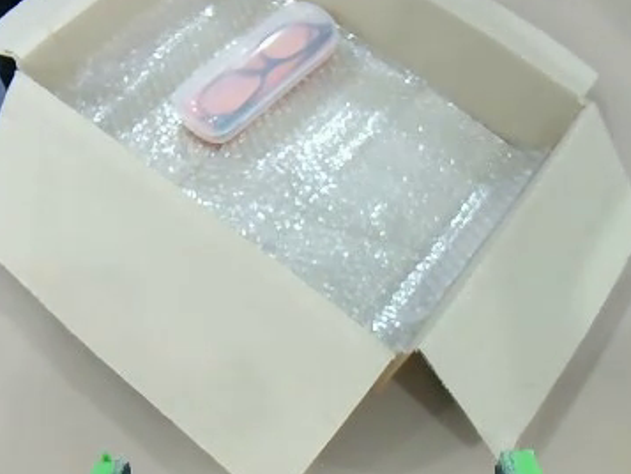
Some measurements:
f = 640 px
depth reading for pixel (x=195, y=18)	569 millimetres
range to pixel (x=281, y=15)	570 millimetres
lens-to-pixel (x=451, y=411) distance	448 millimetres
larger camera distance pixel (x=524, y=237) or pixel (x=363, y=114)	Pixel (x=363, y=114)
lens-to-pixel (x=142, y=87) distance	536 millimetres
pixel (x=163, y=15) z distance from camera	547 millimetres
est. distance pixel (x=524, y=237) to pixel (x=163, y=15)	368 millimetres
